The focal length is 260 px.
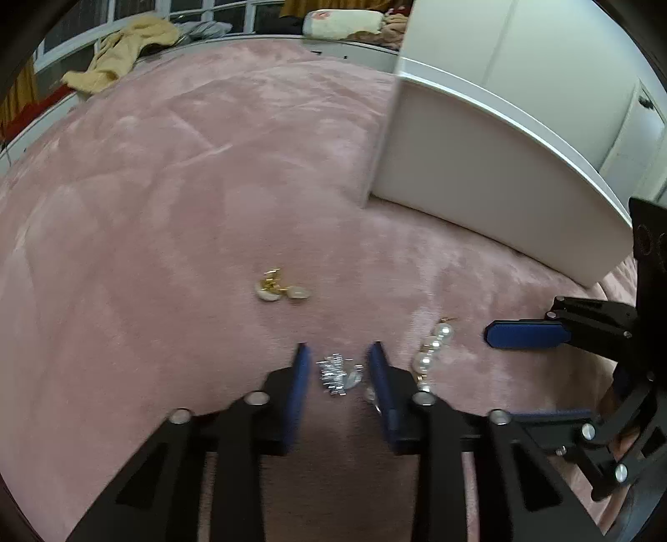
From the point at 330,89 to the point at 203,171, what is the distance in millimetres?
270

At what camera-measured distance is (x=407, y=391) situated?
0.085 m

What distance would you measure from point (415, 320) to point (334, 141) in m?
0.180

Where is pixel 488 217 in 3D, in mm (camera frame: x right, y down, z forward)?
(118, -54, 167)

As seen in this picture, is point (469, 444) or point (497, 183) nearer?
point (469, 444)

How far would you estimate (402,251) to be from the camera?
6.15 inches

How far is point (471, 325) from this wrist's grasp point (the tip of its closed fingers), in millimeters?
83

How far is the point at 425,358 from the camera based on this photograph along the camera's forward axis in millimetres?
122

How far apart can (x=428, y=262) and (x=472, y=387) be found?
0.082m

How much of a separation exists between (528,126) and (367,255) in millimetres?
283

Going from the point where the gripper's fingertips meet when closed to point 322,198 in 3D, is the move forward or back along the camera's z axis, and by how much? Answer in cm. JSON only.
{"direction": "forward", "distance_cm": 3.5}

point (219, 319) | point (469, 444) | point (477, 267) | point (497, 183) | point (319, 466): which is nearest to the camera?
point (469, 444)

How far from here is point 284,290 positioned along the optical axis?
0.409 ft

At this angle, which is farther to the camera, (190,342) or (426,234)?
(426,234)

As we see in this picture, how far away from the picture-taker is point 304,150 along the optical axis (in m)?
0.194

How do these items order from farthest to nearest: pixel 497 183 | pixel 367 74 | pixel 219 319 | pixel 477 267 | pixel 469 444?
pixel 367 74, pixel 477 267, pixel 497 183, pixel 219 319, pixel 469 444

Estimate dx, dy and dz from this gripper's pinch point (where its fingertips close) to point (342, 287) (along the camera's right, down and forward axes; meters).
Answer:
(0.004, -0.035, 0.003)

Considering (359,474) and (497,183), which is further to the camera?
(497,183)

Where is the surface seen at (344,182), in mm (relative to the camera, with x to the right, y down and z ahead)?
(6, -78, 181)

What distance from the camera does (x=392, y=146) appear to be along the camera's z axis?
5.65 inches

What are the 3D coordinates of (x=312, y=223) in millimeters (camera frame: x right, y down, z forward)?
(-14, -38, 151)

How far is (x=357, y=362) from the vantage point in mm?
115

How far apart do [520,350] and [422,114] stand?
0.158 meters

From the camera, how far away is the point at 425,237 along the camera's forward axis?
6.67 inches

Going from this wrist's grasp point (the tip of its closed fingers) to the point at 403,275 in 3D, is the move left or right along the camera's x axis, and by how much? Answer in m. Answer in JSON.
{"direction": "right", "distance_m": 0.040}

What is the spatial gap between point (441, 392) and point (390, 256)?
0.084 meters

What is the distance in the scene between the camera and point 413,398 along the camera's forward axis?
77 mm
